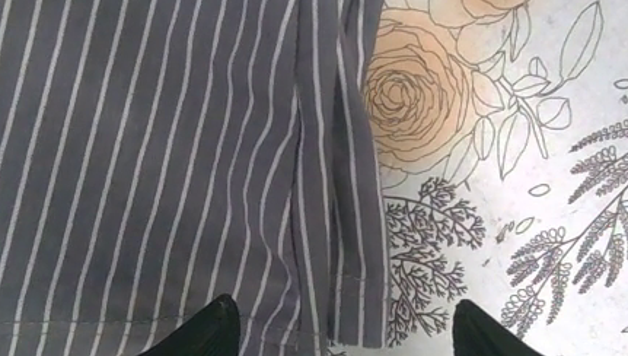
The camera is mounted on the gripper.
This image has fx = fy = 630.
In this photo, does the surface at [595, 127] lie less than 0.2 m from the point the shot was taken from? Return a boolean. Answer: true
How much distance separates the camera from the surface at [261, 113]? A rough figure will do. Answer: roughly 0.17 m
Estimate the camera's range to the surface at [153, 137]. A rough figure will do. Answer: roughly 0.17 m
Tell me the distance between the camera and the surface at [32, 45]. A rough figure will do. Answer: roughly 0.17 m
How far is the surface at [153, 137] located from the surface at [32, 45]? A rough figure will do. Answer: roughly 0.04 m
What's the camera's distance to the surface at [513, 177]? A rough figure will do. Answer: roughly 0.17 m
does the surface at [319, 286] exceed 0.3 m in distance from the camera
Return a boolean. Answer: false
At what distance from the camera does the surface at [534, 8] appear? A rough figure will do. Answer: roughly 0.16 m
